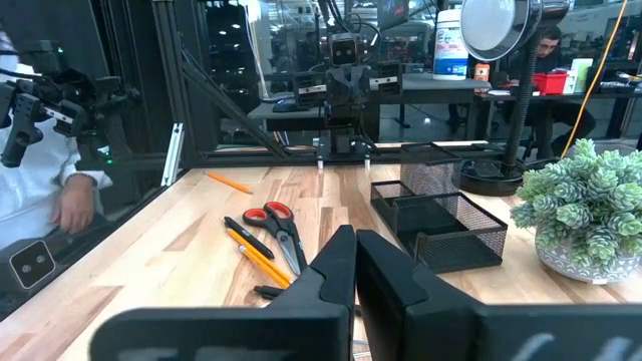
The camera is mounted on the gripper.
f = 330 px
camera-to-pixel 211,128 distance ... 85.0 cm
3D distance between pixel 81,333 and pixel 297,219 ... 29.2 cm
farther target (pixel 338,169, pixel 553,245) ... pixel 338,169
